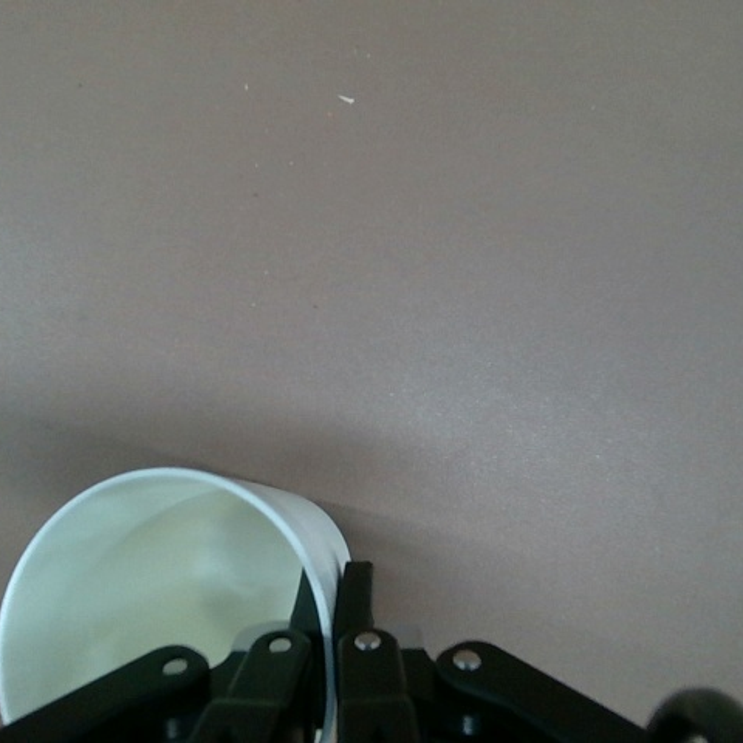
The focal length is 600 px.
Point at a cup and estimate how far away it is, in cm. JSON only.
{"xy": [167, 556], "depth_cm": 19.4}
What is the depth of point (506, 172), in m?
0.23
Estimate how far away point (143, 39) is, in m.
0.24
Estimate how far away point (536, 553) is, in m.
0.21
